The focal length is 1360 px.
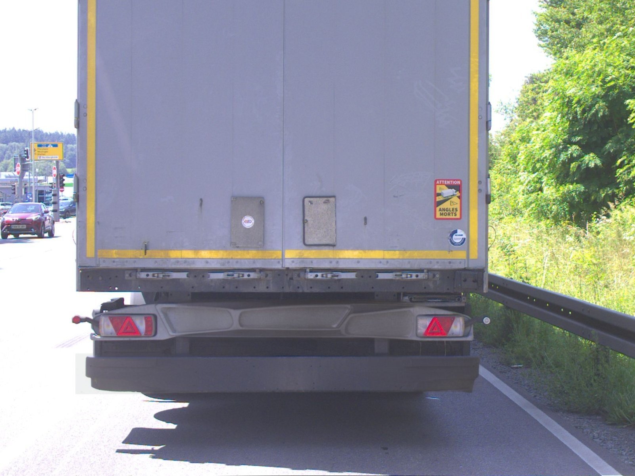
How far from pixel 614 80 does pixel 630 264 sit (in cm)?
818

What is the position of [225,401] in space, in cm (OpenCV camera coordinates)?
(-73, 129, 1076)

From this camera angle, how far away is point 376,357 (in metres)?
9.50

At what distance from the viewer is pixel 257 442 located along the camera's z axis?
8.93 meters

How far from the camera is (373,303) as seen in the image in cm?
1078

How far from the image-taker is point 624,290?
20120 millimetres

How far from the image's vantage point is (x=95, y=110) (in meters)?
8.05

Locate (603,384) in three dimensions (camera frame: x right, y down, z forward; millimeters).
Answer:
(2234, 1139, 10596)

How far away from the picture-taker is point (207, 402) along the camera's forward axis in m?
10.7

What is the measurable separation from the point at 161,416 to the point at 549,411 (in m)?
2.94

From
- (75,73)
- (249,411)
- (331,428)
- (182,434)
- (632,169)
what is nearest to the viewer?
(75,73)

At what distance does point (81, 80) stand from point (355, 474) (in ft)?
9.45

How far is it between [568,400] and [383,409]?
1.42 meters

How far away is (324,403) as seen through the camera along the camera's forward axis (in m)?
10.7

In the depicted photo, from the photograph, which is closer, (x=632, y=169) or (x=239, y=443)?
(x=239, y=443)

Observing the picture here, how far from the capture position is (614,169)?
29.4 metres

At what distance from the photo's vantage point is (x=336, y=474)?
787cm

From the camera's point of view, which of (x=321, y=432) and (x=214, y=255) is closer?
(x=214, y=255)

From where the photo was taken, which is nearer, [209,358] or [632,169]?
[209,358]

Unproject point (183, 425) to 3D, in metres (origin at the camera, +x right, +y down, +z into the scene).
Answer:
(-0.86, 1.19, 8.71)

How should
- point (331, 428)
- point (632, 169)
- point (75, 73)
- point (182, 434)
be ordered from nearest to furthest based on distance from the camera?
point (75, 73) < point (182, 434) < point (331, 428) < point (632, 169)

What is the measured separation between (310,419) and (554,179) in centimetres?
2481

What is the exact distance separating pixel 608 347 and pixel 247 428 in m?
2.66
